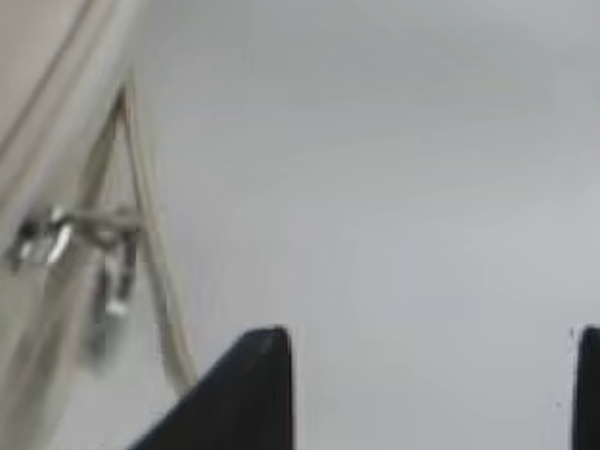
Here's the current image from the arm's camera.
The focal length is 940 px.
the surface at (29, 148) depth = 13.1 cm
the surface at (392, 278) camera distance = 27.2 cm
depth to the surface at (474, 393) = 26.4 cm
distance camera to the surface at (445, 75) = 29.5 cm
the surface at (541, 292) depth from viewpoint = 27.5 cm
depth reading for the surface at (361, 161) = 28.3 cm
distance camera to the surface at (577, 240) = 28.1 cm
